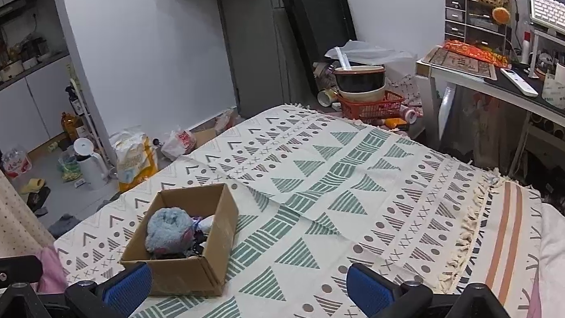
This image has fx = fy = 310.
Perspective aside, which is larger in reality, the fluffy blue-grey plush or the brown cardboard box at pixel (192, 276)?
Answer: brown cardboard box
From the fluffy blue-grey plush at pixel (170, 230) to the brown cardboard box at pixel (192, 276): what is the 3D move in camera-relative left/right, up/down and forward/back? Give it in mm. Roughly is fine.
Answer: right: 54, down: 58 and back: 82
